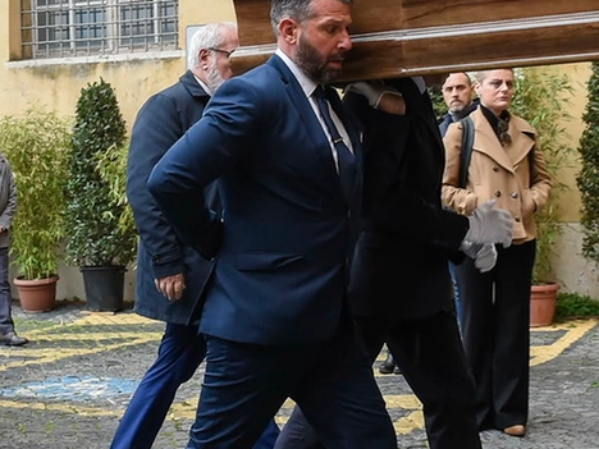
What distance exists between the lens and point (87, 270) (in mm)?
13059

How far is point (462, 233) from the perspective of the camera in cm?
453

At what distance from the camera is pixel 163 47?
14131 mm

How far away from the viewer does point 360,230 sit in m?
4.39

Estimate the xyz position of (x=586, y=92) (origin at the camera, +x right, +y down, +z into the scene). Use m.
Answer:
(2.42, -1.11, 11.63)

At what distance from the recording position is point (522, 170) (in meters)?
7.11

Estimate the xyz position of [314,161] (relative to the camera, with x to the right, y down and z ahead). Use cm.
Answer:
(4, -17, 385)

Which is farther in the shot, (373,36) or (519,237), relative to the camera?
(519,237)

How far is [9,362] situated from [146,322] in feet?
7.63

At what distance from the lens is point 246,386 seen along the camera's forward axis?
153 inches

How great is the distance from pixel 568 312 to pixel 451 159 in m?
4.81

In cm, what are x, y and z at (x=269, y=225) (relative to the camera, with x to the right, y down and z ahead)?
(-8, 0, 388)

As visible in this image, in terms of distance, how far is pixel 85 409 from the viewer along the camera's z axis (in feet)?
25.9

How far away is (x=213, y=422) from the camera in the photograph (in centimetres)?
391

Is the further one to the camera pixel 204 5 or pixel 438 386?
pixel 204 5

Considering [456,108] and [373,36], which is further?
[456,108]

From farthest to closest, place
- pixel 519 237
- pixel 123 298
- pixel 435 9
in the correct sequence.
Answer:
1. pixel 123 298
2. pixel 519 237
3. pixel 435 9

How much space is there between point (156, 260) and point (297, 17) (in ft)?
4.86

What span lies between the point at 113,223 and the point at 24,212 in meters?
1.11

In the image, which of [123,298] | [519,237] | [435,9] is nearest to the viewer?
[435,9]

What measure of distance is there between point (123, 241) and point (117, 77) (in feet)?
6.34

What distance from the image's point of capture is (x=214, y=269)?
3983 millimetres

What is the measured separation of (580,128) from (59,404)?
5.56m
